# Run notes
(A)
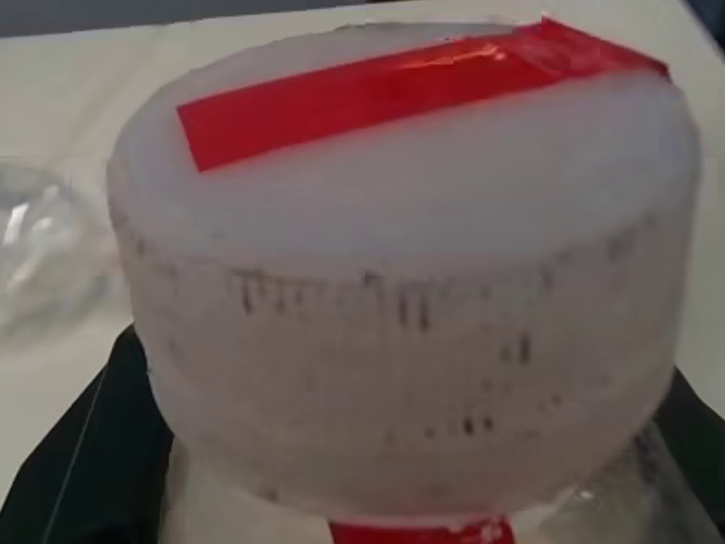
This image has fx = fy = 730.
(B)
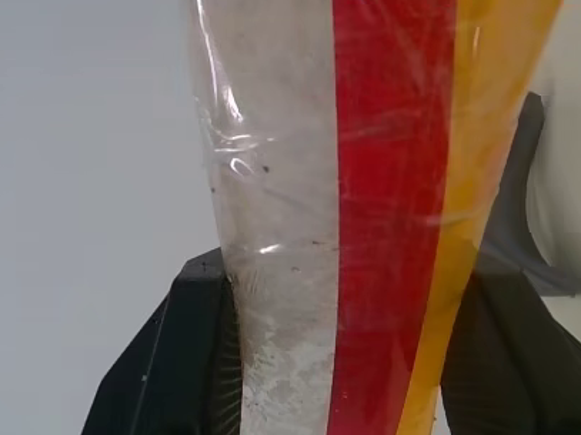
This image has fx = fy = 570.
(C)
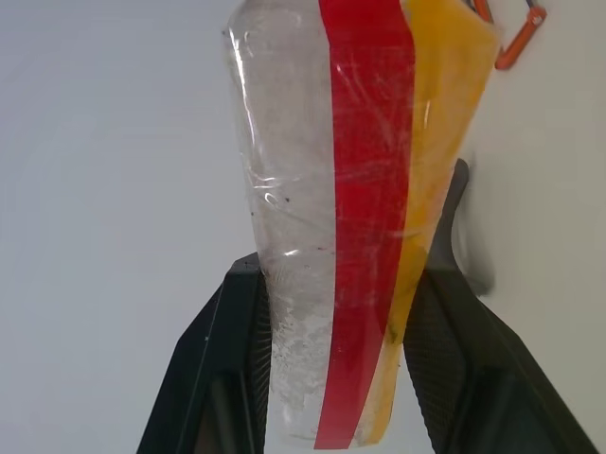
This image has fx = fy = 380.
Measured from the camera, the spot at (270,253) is 7.6 centimeters away.
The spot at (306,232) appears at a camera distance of 7.1 centimeters.
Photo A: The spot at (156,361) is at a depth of 6.1 centimeters.
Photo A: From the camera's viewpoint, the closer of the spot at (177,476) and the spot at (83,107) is the spot at (177,476).
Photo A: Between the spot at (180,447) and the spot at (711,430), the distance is 5.2 centimeters.
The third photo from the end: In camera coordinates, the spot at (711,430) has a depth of 7.3 centimeters.
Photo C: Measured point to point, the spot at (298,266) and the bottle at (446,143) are 3.6 centimeters apart.
